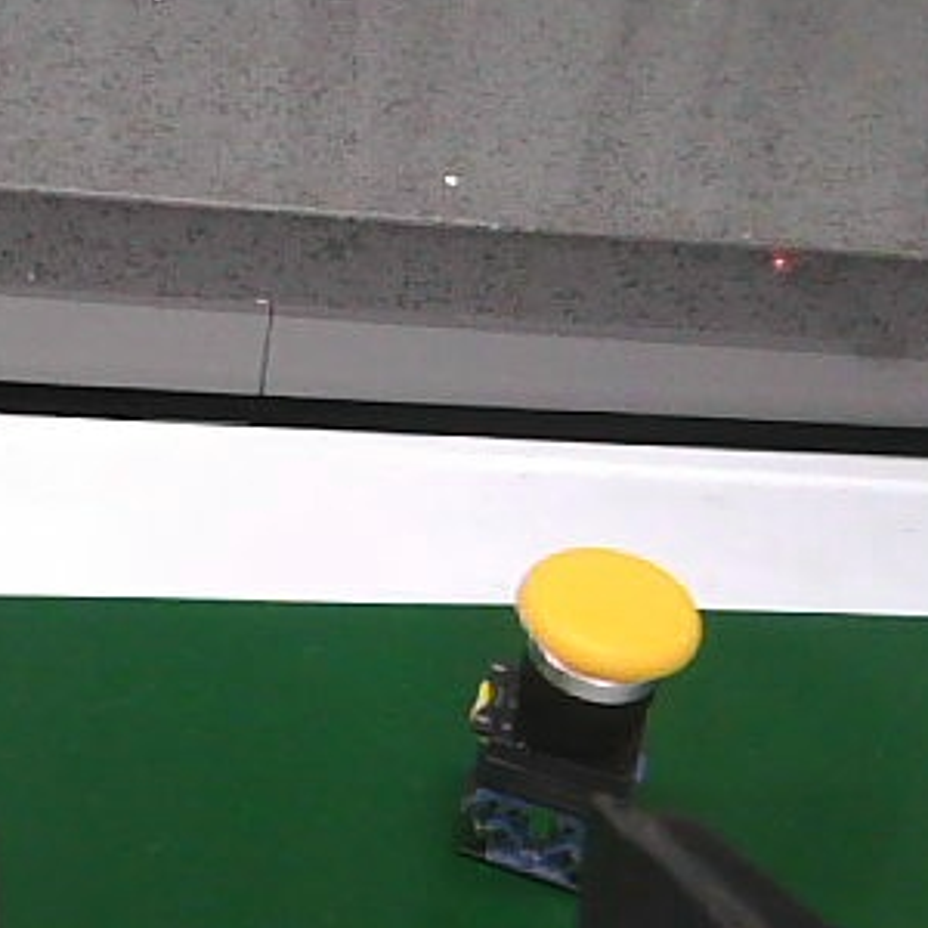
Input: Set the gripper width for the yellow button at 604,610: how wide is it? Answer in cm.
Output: 3.8 centimetres
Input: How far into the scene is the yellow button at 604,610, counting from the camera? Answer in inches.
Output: 12.8 inches
